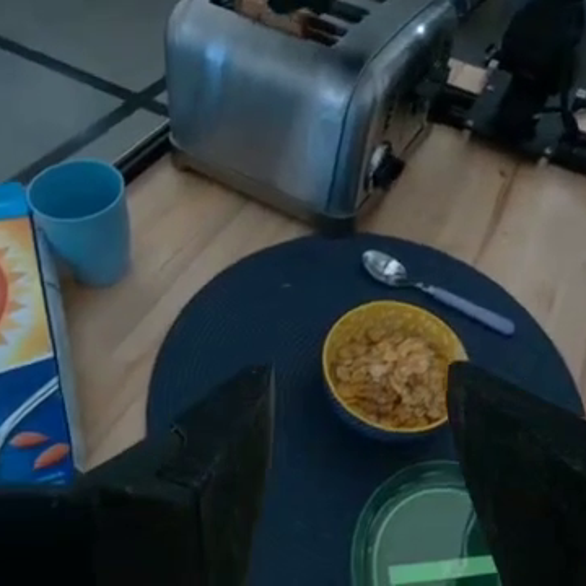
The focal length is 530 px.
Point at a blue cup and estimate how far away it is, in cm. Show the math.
Location: (77, 192)
Edges: (72, 162), (88, 285)
Size in the image = sqrt((88 - 72)^2 + (285 - 162)^2) = 124 px
Real size: about 11.3 cm
Distance = focal length * real size / size in the image = 530 * 11.3 / 124 = 48.3 cm
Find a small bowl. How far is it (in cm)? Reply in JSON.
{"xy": [394, 316], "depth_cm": 46.7}
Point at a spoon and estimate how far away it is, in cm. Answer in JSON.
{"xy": [384, 267], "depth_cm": 54.6}
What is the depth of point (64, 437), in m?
0.37
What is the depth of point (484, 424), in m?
0.09
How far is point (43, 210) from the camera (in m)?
0.46
